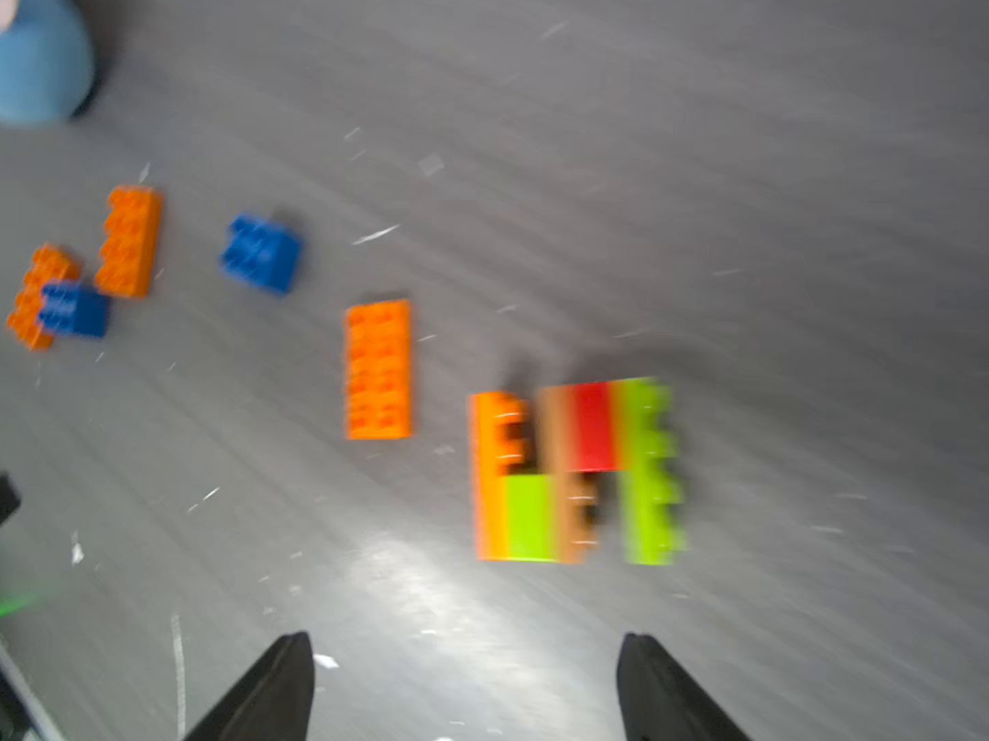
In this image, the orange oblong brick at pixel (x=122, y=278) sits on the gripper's left.
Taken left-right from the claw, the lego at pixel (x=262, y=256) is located twelve centimetres left.
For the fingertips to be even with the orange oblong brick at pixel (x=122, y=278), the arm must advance twenty-three centimetres.
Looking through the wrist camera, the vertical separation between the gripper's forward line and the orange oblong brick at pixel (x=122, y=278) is two centimetres up.
